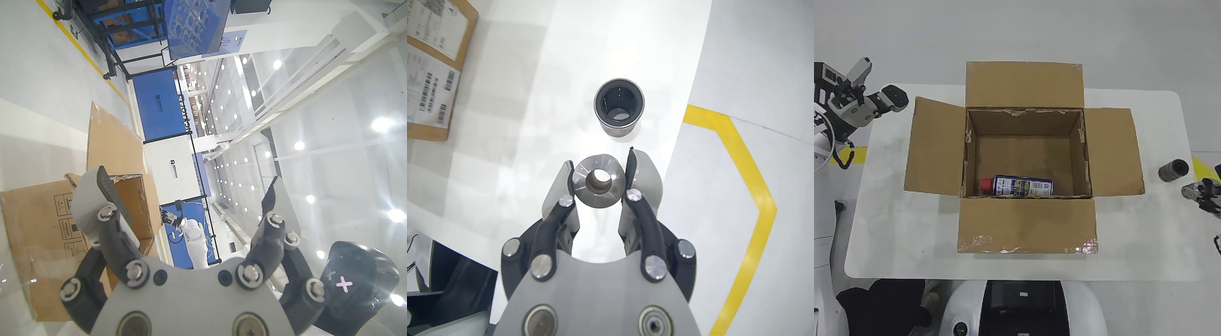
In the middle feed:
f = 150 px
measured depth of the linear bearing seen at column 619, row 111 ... 22.1 cm
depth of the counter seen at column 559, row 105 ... 23.1 cm
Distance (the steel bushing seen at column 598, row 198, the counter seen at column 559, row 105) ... 18.0 cm
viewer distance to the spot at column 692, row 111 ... 80.0 cm
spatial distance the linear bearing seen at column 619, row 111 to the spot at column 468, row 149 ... 25.8 cm
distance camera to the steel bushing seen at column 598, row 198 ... 10.5 cm
